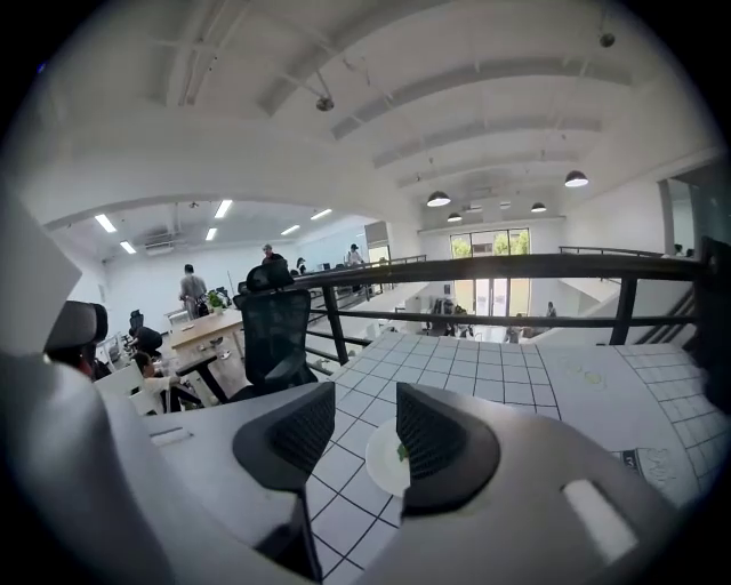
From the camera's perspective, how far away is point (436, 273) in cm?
61.6

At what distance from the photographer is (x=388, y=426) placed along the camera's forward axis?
266mm

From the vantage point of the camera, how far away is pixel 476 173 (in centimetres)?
391.3

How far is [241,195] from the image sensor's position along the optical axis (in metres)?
1.76

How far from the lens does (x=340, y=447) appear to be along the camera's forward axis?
0.797 ft

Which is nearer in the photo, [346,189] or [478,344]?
[478,344]

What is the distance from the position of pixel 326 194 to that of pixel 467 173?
160.52 inches

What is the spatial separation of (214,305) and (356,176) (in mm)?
3775

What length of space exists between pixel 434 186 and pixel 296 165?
14.375ft

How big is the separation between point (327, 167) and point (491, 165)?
13.836 ft

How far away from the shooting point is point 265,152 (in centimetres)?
186.7

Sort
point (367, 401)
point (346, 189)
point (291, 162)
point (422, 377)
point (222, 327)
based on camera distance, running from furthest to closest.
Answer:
point (346, 189), point (291, 162), point (222, 327), point (422, 377), point (367, 401)

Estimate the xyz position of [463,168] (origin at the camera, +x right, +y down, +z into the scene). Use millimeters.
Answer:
(2655, -3466, 3707)

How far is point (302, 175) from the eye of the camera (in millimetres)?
2430

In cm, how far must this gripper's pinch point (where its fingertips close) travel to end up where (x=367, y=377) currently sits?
36.7

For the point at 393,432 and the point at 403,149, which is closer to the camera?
the point at 393,432

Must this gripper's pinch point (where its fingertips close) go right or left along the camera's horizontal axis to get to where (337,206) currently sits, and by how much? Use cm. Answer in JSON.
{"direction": "left", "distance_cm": 55.7}

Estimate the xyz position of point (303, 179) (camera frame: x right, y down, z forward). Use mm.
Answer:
(-1046, -1921, 2460)

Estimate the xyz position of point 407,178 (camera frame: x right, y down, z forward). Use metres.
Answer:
(1.257, -3.557, 4.595)

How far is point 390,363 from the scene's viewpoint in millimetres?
478

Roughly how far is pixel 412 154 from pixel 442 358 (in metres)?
4.65

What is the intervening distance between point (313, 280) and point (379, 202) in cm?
415.0

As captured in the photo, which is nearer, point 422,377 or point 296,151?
point 422,377

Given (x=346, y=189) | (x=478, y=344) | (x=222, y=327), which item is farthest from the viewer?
(x=346, y=189)

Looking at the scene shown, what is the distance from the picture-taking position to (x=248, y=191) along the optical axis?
5.861 ft

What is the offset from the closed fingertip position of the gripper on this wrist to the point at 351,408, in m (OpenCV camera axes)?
(-0.025, 0.194, 0.228)

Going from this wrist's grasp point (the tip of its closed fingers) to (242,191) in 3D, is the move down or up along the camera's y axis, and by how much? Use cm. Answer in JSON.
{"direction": "up", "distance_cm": 138.2}
